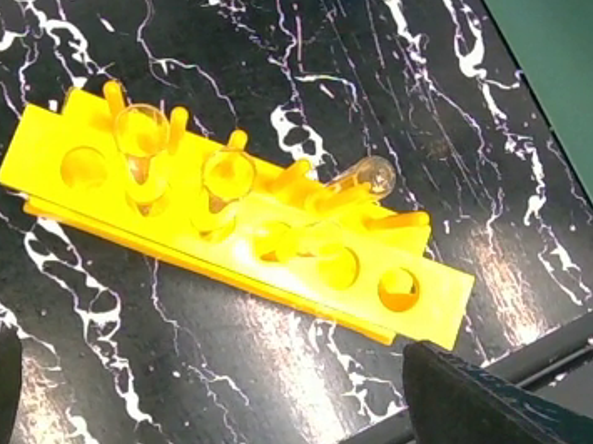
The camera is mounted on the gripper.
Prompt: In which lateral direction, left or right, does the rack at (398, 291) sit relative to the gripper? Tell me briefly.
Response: With the gripper as reference, the rack at (398, 291) sits to the right.

